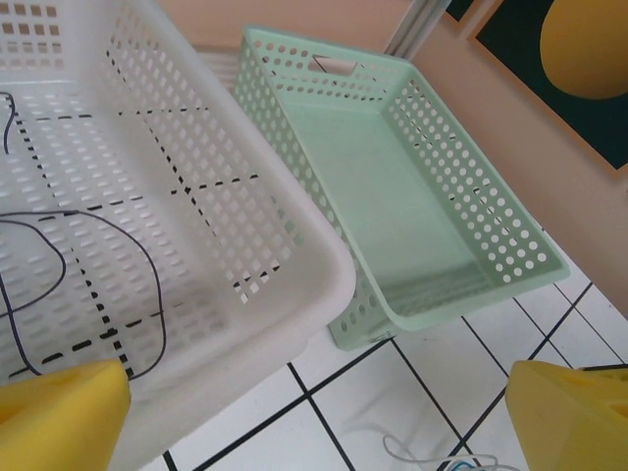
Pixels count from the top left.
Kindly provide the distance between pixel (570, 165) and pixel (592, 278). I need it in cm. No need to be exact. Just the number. 18
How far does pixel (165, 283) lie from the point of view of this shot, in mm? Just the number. 280
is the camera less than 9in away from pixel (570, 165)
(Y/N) N
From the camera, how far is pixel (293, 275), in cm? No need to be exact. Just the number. 25
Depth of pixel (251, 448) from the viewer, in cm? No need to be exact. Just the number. 25
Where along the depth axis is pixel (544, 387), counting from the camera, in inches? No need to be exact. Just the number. 3
